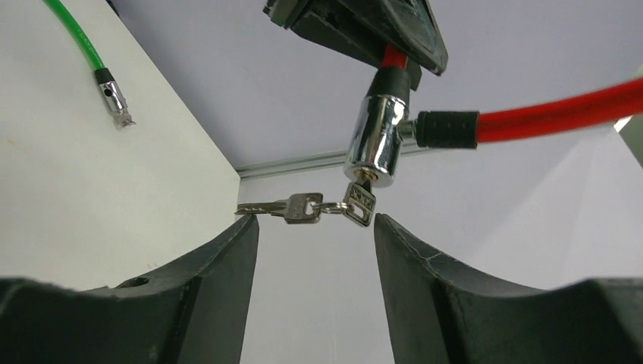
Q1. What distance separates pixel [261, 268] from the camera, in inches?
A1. 29.9 inches

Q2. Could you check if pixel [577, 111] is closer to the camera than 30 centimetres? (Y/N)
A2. Y

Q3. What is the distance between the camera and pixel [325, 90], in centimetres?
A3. 69.4 centimetres

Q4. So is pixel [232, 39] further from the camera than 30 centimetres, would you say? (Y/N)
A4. Y

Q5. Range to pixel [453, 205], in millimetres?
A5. 753 millimetres

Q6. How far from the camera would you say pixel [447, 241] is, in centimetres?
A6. 71.4 centimetres

